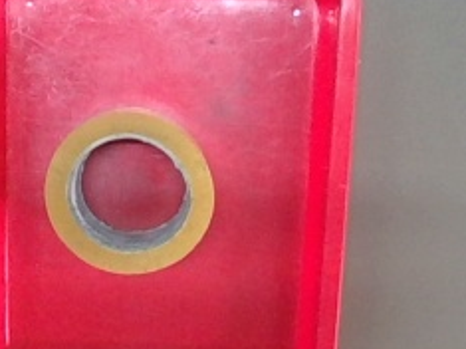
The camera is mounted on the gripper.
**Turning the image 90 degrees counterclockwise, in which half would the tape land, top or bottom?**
bottom

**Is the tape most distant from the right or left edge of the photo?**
right

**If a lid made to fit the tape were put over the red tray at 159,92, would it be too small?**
yes

